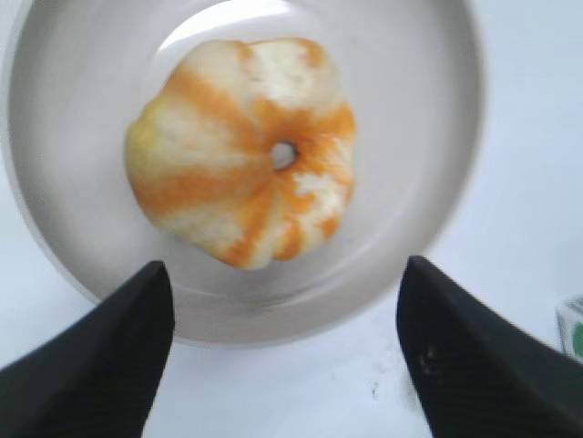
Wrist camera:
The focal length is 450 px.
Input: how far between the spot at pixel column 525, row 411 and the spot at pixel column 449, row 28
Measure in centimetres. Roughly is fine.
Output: Straight line: 21 cm.
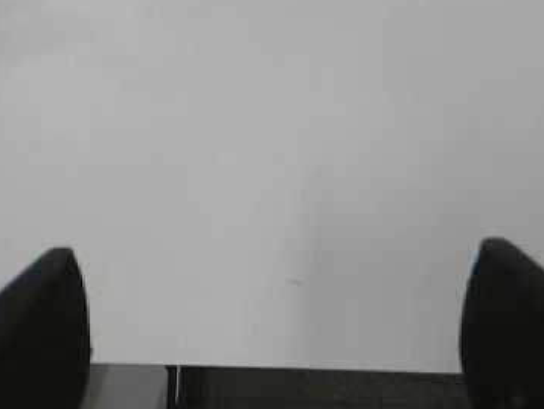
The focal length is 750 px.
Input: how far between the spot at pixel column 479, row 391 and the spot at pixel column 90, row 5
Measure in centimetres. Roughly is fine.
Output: Straight line: 23 cm.
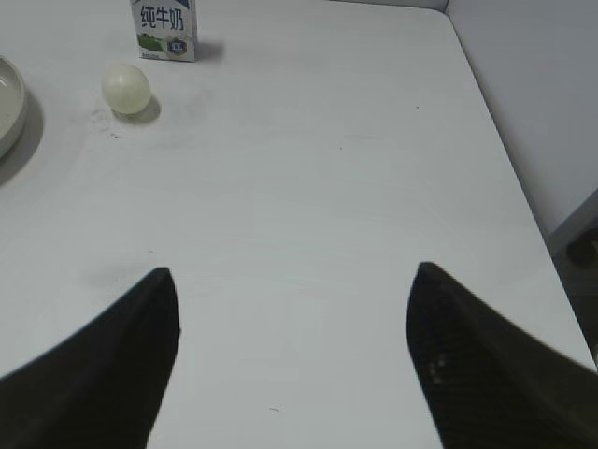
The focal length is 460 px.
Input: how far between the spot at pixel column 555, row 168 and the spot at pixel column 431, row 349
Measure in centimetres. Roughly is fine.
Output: Straight line: 42 cm.
